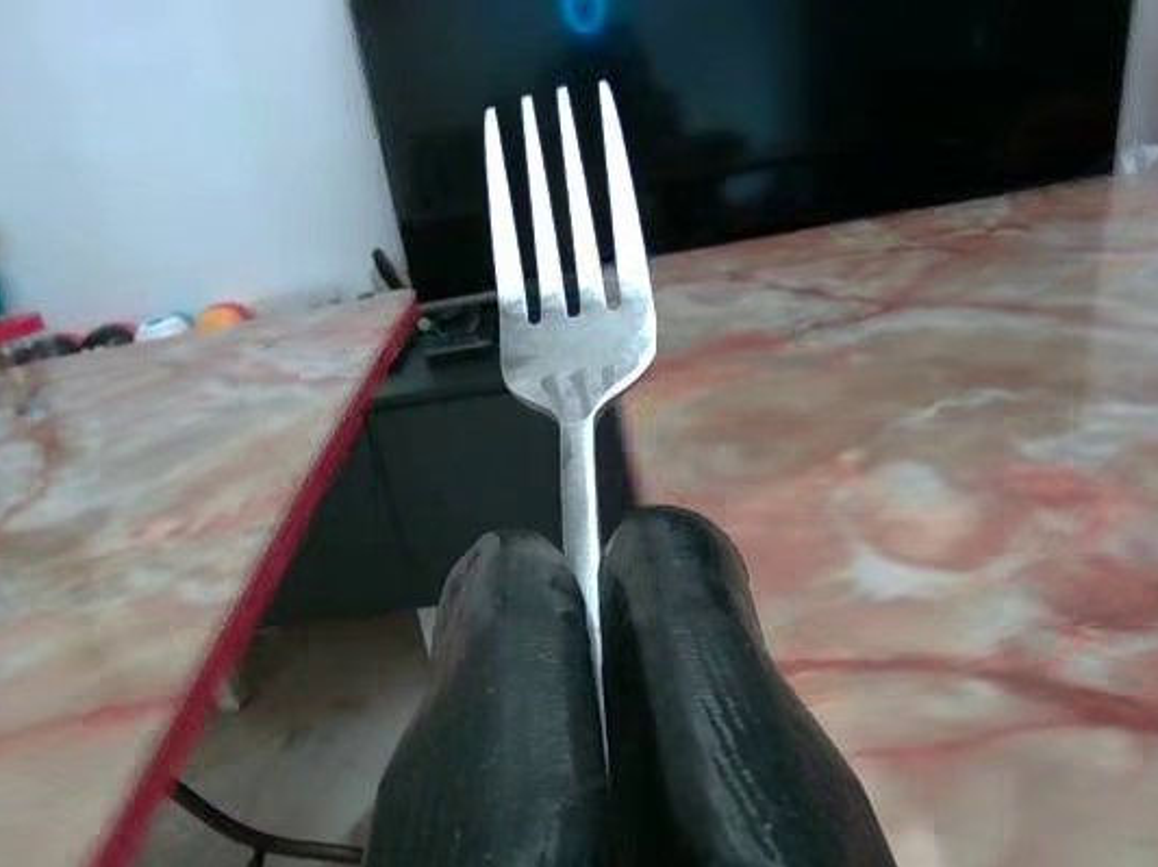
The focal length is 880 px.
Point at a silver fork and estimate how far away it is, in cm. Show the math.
Location: (568, 363)
Opposite edges: (507, 382), (643, 371)
Size in the image = sqrt((643 - 507)^2 + (382 - 371)^2) = 136 px
Real size: about 2.0 cm
Distance from the camera = focal length * real size / size in the image = 880 * 2.0 / 136 = 12.9 cm
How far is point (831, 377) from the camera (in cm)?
51.7
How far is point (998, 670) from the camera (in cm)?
26.0
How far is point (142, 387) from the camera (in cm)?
76.6
